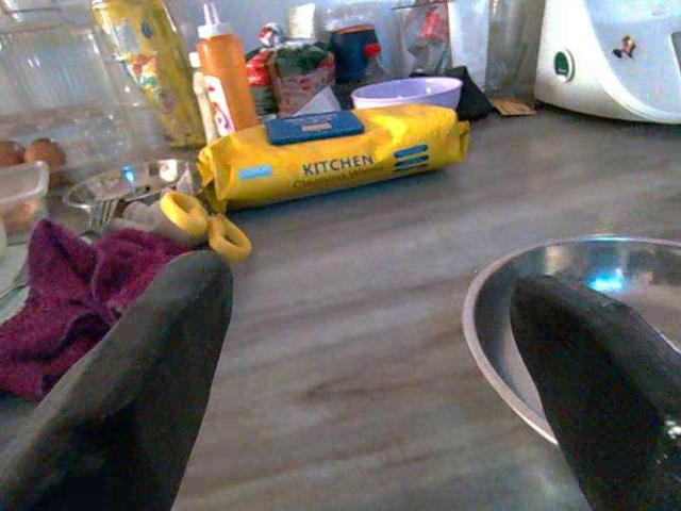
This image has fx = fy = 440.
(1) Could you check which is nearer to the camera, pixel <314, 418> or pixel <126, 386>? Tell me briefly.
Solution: Pixel <126, 386> is closer to the camera.
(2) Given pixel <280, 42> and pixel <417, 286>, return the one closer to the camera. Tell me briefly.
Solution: Going with pixel <417, 286>.
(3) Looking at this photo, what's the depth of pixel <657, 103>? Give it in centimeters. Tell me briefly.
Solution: Maybe 42.0 cm.
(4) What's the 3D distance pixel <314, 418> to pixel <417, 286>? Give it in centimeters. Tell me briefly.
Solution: approx 10.9 cm
